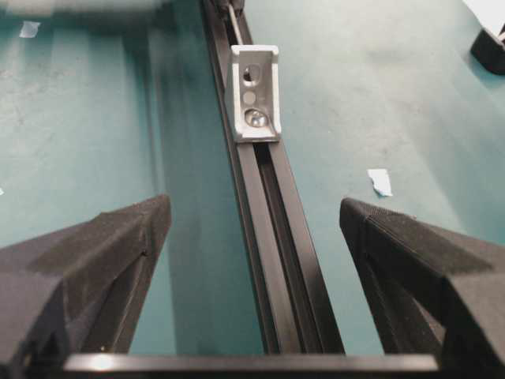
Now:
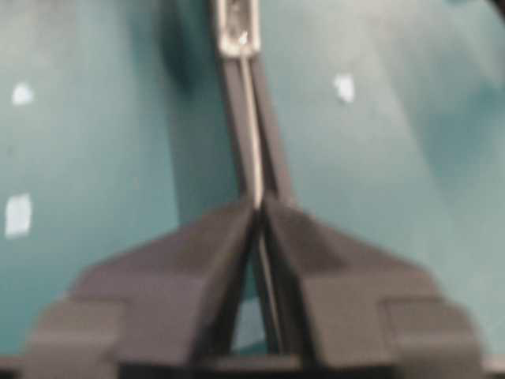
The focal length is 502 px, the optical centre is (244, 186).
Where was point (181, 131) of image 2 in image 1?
[183, 228]
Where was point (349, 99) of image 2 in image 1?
[386, 191]
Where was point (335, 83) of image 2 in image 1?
[368, 172]
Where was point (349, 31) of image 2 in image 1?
[380, 117]
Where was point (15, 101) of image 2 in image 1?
out of view
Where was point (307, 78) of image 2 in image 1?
[335, 167]
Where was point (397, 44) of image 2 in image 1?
[435, 131]
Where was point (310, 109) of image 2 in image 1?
hidden
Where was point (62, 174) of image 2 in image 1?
hidden
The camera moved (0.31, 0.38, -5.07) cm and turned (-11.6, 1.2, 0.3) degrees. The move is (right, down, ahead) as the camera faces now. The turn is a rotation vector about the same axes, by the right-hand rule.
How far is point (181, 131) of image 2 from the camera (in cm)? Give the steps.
In image 1: (183, 228)
Lens distortion: small
Corrected for the turn = (183, 228) rotated by (11.6, -1.2, -0.3) degrees = (172, 126)
Disparity in x = 172 - 181 = -9 px, too small to triangulate
Depth by eye ≈ 26.3 cm
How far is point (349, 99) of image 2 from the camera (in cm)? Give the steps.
In image 1: (386, 191)
Lens distortion: small
Corrected for the turn = (386, 191) rotated by (11.6, -1.2, -0.3) degrees = (377, 88)
Disparity in x = 377 - 349 = 28 px
Pixels from centre = 377 - 244 = 133 px
Depth = (focal length · move right - pixels from centre · move ahead) / disparity = (502 · 0.31 - 133 · (-5.07)) / 28 = (155.62 - (-674.31)) / 28 = 829.93 / 28 = 29.6 cm
